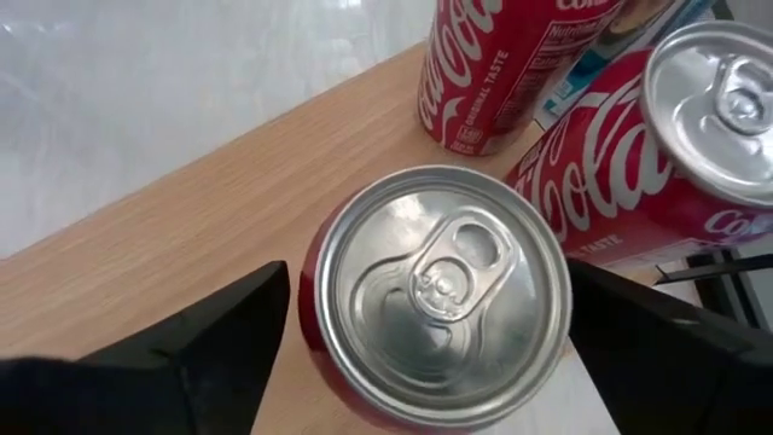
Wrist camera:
In the wrist camera view, aligning the jaws with the lid located at [707, 102] takes a move of 7.7 cm to the right and 4.8 cm up.
Ignoring sideways offset, the lid located at [707, 102] is ahead of the fingertips along the gripper's axis by 1.3 cm.
The left/right displacement of the red cola can located at [505, 46] relative to the tool tip is 3.3 cm to the right.
